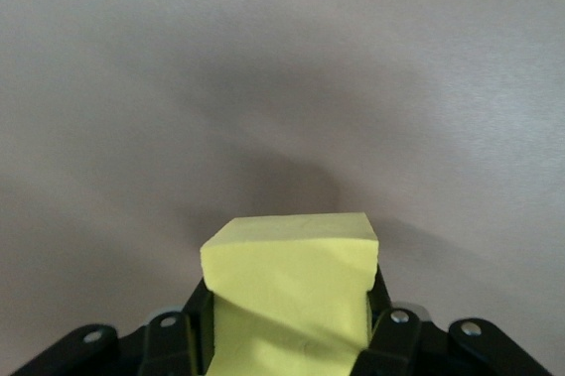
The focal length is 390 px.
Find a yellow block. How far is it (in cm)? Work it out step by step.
Location: (290, 279)
Opposite edges: (214, 294), (365, 294)
Apparent size = 365 - 214 = 151 px
Physical size ≈ 5.2 cm
Distance = focal length * physical size / apparent size = 390 * 5.2 / 151 = 13.4 cm
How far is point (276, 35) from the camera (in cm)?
20.9
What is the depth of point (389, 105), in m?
0.205
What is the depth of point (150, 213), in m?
0.238
